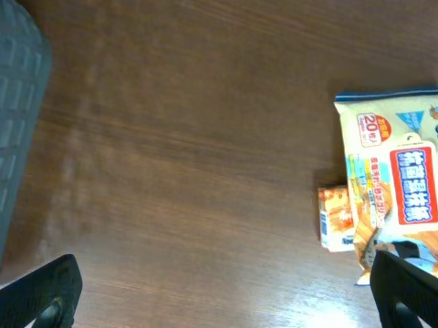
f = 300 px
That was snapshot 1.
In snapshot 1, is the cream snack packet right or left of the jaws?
right
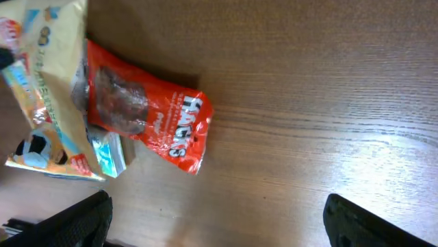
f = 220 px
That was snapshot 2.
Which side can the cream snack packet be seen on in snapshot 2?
left
